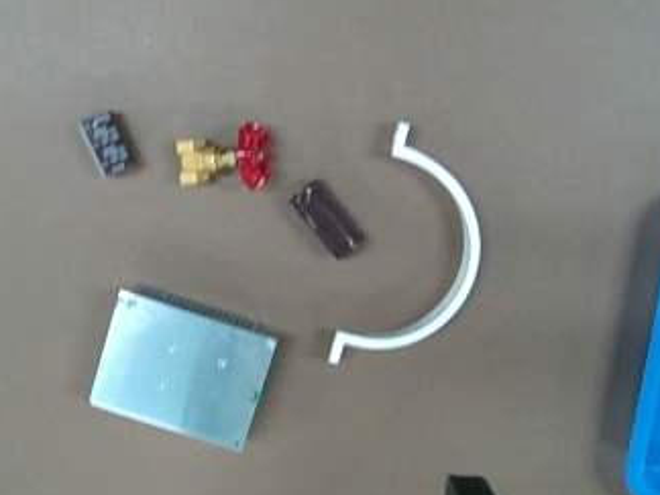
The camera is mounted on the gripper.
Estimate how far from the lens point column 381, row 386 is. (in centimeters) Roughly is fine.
Around 67 cm.
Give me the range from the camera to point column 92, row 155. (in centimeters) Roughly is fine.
Around 63 cm.
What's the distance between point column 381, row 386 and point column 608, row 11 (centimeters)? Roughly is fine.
Around 35 cm.
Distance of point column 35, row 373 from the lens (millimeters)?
Around 660 mm.
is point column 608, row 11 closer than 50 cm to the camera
No.
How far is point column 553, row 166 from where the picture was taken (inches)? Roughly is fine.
Around 25 in.
